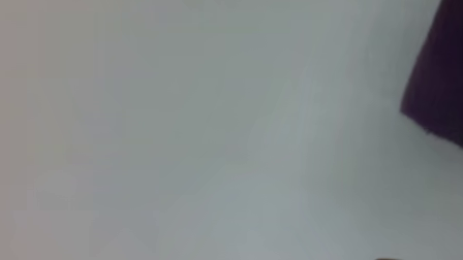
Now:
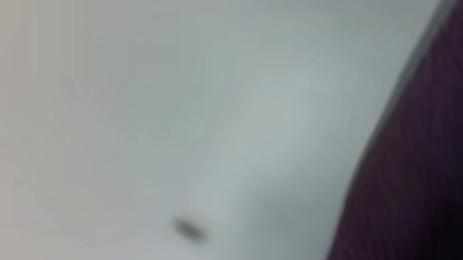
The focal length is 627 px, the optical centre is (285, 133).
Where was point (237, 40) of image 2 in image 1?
out of view
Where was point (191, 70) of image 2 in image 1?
out of view
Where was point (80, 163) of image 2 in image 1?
out of view
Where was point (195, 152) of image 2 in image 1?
out of view
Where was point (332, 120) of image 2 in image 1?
out of view
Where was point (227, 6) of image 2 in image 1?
out of view
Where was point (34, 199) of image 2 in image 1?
out of view
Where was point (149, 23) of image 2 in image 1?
out of view
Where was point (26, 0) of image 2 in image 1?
out of view
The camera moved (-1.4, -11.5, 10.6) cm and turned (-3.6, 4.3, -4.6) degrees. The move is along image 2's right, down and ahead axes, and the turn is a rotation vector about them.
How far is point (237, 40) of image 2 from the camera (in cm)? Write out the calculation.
Same point in image 1: out of view, so can't triangulate
Depth ≈ 13.0 cm
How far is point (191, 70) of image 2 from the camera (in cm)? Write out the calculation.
Same point in image 1: out of view, so can't triangulate
Depth ≈ 13.2 cm
